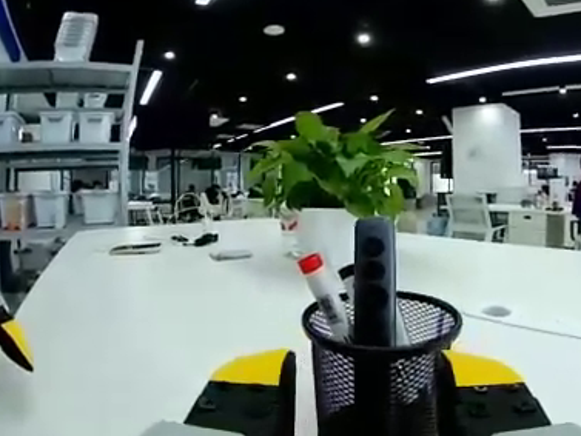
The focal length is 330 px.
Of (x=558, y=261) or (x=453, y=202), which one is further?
(x=453, y=202)

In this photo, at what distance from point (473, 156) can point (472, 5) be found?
2.585m

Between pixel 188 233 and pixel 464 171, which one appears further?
pixel 464 171

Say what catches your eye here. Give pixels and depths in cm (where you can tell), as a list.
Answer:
- black laser pointer (375, 279): 18.3 cm
- black mesh pen holder (381, 390)
- red-capped whiteboard marker (325, 291): 18.8 cm
- plant (330, 179): 62.3 cm
- white table (114, 356): 29.3 cm

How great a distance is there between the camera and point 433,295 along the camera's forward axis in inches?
18.71

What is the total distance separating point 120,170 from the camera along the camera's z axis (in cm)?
209.6

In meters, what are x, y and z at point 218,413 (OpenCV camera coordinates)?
(-0.020, 0.047, 0.069)

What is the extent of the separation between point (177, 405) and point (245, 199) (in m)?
6.141

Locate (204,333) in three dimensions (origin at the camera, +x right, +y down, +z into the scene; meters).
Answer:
(-0.109, 0.139, 0.371)

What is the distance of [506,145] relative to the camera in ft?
13.333

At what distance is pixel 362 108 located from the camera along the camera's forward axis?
5266 millimetres

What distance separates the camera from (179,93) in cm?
510.5

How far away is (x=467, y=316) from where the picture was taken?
370 millimetres

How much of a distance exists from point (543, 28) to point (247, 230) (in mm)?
3532

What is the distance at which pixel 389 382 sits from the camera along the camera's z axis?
0.135 metres

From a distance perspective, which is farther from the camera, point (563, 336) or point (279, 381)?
point (563, 336)

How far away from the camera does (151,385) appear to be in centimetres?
25.0

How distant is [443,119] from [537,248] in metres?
4.857
